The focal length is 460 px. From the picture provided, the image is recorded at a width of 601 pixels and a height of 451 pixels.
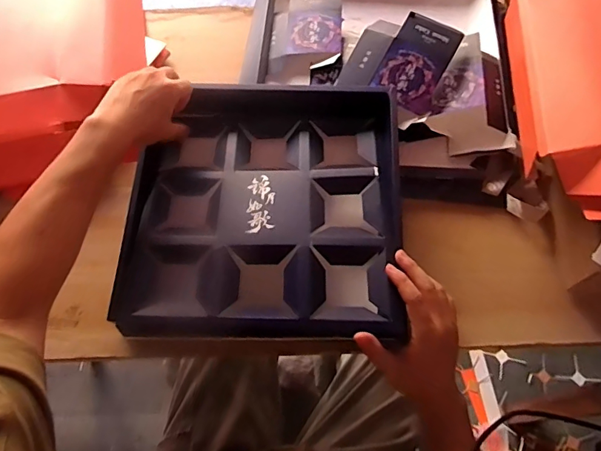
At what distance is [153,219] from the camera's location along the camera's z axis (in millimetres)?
561

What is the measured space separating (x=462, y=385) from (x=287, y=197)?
979 mm

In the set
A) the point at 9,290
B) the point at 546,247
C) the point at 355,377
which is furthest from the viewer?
the point at 355,377

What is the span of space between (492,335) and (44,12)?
0.805 m

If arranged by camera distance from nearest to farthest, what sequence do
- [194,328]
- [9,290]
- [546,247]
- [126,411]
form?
[9,290], [194,328], [546,247], [126,411]

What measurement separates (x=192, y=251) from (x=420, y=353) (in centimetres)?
27.9

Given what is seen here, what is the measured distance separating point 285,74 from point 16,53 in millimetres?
410

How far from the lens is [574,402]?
0.960m

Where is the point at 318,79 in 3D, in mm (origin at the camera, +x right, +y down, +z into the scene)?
(26, -222, 703)

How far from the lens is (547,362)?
4.503ft

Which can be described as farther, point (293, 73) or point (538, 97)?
point (293, 73)

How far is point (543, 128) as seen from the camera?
539 mm

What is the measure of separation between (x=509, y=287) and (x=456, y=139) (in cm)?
22.2

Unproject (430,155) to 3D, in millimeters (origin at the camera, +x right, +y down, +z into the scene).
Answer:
(184, -100, 670)

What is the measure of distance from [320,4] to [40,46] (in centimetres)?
44.1

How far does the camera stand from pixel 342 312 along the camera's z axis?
0.508 metres

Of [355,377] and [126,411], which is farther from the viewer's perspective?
[126,411]

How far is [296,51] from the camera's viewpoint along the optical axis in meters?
0.712

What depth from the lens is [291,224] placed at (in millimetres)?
550

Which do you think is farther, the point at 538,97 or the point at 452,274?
the point at 452,274

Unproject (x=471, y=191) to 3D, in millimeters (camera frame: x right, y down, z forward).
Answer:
(242, -49, 675)

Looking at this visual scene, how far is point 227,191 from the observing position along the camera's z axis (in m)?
0.580

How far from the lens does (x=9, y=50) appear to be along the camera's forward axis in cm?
67.4
